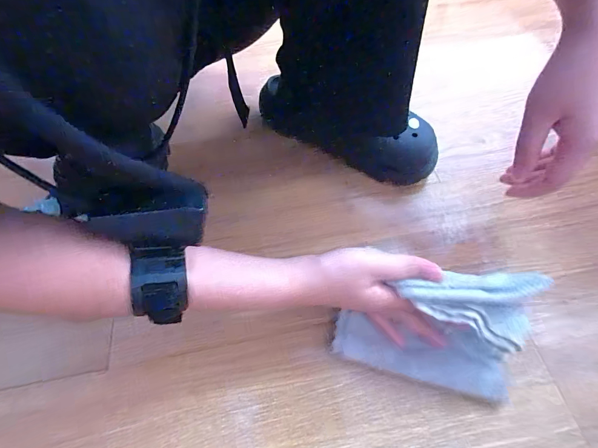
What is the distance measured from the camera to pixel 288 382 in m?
0.313

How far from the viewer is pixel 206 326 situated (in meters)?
0.328

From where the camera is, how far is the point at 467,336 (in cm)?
30.8

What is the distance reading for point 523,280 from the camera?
26.1 centimetres

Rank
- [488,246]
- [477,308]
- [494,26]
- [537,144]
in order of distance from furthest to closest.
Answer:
[494,26], [488,246], [537,144], [477,308]

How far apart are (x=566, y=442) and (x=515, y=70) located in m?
0.741

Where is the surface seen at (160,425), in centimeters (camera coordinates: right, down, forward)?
(-12.2, 17.8, 30.2)

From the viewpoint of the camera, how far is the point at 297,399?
0.308 meters

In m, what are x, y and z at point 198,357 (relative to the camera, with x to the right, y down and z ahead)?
(-0.095, 0.126, 0.322)

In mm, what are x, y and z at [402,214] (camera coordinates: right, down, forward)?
(128, -11, 423)

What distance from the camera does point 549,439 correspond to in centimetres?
28.9

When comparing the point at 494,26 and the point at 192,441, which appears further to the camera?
the point at 494,26

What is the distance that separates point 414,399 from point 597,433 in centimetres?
15.1

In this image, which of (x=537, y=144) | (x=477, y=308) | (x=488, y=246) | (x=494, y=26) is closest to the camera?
(x=477, y=308)

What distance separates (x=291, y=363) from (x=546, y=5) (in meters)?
0.848

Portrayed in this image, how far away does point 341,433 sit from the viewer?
295mm

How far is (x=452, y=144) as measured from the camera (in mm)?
504

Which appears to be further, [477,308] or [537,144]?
[537,144]

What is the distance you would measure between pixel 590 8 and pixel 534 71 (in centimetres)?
55.1

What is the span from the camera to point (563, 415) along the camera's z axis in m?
0.298

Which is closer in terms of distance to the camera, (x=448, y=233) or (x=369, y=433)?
(x=369, y=433)

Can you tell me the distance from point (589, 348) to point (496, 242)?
12.8 centimetres

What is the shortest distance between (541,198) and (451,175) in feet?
0.359
